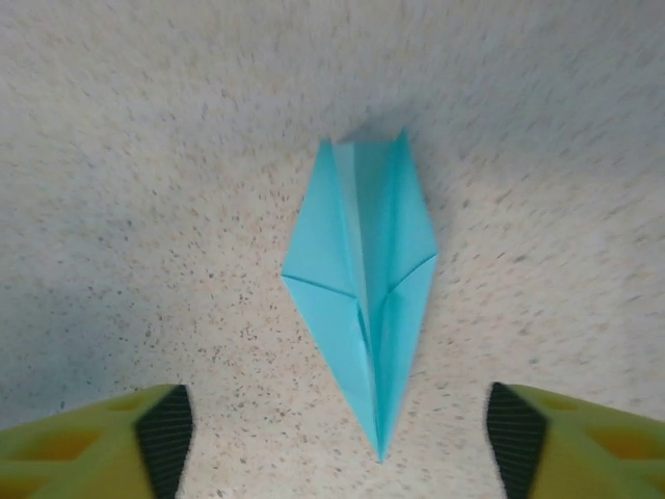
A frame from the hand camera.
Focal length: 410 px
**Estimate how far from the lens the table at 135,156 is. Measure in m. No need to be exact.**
Approx. 0.31 m.

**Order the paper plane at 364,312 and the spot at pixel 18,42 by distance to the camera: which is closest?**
The paper plane at 364,312.

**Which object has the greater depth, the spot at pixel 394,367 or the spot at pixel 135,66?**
The spot at pixel 135,66.

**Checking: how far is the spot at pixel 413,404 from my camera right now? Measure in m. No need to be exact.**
Approx. 0.25 m.

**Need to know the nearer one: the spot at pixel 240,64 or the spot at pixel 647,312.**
The spot at pixel 647,312.

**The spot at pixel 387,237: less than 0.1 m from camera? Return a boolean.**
False

